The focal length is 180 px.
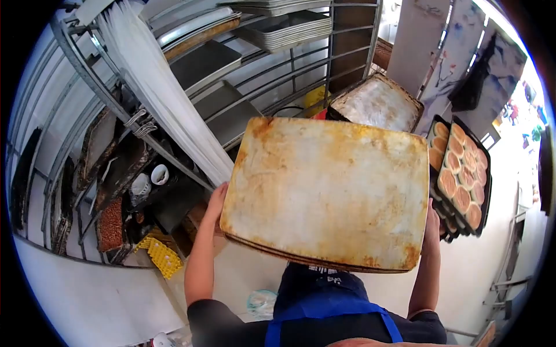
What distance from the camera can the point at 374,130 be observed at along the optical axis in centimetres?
44.5

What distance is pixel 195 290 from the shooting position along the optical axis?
35.2 centimetres

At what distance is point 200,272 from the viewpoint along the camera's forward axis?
0.382 meters

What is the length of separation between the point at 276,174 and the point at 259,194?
69mm

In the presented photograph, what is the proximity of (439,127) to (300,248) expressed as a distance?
0.969 meters

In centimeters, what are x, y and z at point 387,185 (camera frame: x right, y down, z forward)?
(27.1, 3.8, 39.0)

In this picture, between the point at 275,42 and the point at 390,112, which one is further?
the point at 390,112

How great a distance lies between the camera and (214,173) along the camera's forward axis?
0.876 meters

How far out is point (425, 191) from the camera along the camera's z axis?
1.145 feet

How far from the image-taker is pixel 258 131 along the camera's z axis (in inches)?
21.37

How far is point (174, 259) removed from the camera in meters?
1.277

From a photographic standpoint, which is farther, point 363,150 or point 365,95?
point 365,95

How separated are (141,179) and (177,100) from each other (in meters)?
0.554

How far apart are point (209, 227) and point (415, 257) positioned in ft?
1.867

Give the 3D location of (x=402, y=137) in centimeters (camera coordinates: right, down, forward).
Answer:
(34.6, -9.2, 41.2)

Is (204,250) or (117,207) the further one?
(117,207)

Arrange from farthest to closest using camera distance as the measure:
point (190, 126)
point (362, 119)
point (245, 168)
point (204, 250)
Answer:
point (362, 119) → point (190, 126) → point (245, 168) → point (204, 250)

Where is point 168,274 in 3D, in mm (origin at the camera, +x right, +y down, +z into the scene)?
(-1090, 1025, 1286)

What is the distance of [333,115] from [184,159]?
80.4 cm

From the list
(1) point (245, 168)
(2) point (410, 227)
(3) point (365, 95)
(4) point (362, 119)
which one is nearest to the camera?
(2) point (410, 227)

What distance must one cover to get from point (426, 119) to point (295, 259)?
1.530 m

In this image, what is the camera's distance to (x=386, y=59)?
1.454 meters

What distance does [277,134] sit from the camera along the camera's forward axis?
20.37 inches
